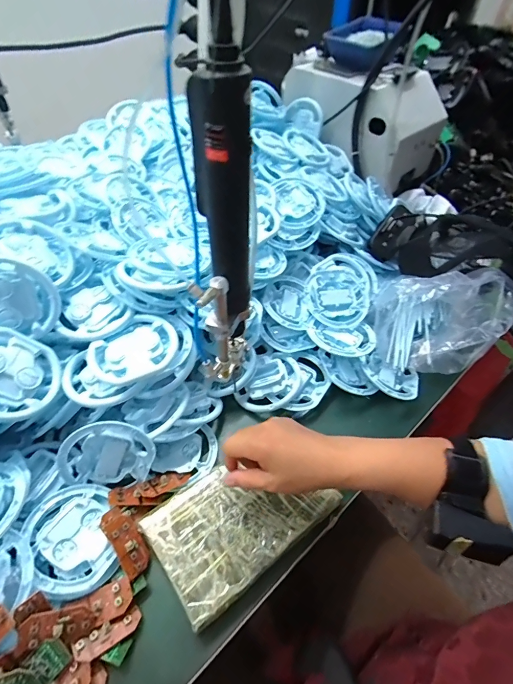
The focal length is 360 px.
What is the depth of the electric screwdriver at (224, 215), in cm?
31.9
